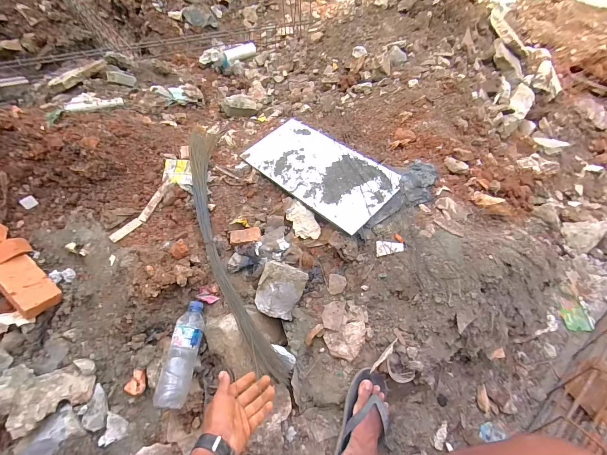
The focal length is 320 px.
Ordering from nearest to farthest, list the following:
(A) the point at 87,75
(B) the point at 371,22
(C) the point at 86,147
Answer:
(C) the point at 86,147
(A) the point at 87,75
(B) the point at 371,22

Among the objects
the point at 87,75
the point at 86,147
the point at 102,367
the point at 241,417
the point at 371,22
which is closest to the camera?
the point at 241,417

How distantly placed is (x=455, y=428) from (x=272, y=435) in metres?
0.493

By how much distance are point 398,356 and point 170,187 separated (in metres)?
0.783

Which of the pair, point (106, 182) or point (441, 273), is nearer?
point (441, 273)

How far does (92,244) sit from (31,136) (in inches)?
15.55

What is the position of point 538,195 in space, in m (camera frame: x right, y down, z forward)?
(0.995, -0.138, 1.346)

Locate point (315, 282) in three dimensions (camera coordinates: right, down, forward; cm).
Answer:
(3.3, 15.2, 87.6)

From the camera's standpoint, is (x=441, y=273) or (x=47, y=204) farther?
(x=47, y=204)

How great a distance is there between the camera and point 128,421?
27.89 inches

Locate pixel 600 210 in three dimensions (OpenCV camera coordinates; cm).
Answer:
(150.1, -8.6, 160.3)

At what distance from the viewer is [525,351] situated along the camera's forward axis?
1.009m

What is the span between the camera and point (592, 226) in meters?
1.466

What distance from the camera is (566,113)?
1.900 metres

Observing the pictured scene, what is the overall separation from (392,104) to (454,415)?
1.051 meters

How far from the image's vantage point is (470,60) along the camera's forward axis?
170.1 cm

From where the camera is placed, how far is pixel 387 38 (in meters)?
1.553

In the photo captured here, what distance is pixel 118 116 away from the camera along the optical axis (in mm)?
1088

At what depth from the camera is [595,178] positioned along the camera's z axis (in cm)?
170.3

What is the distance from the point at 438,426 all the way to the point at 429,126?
3.058 ft

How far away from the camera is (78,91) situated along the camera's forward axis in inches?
54.85

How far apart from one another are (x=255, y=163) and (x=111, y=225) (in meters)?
0.460

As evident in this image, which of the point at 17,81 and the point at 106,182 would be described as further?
the point at 17,81
